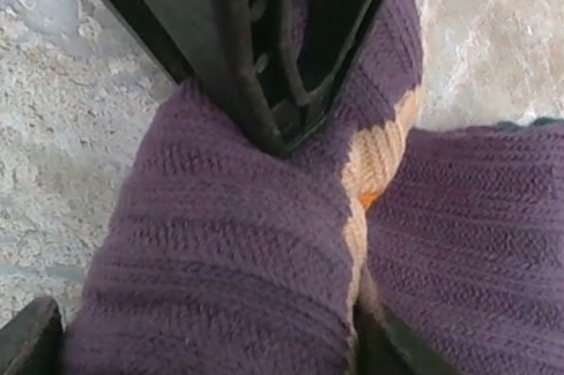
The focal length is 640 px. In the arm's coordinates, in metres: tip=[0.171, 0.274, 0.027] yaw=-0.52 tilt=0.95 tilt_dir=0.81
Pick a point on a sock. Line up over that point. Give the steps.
Sock: at (208, 349)
Where the gripper would land: (205, 330)
Offset right in the picture: about -0.006 m
Offset up in the picture: about -0.004 m
Picture right, in the arm's axes = (cos(yaw), sin(yaw)) = (cos(-0.52), sin(-0.52)) = (0.868, -0.497)
Picture up, in the arm's axes = (-sin(yaw), cos(yaw)) = (0.497, 0.868)
Move = offset right * picture right + offset up * picture up = -0.006 * (0.868, -0.497) + (-0.004) * (0.497, 0.868) = (-0.007, 0.000) m
Goal = tip + move = (0.171, 0.274) + (-0.007, 0.000) = (0.164, 0.274) m
Length of the move = sqrt((-0.007)^2 + 0.000^2) = 0.007 m
Lined up before moving (within 0.02 m)? 0.007 < 0.02, so yes
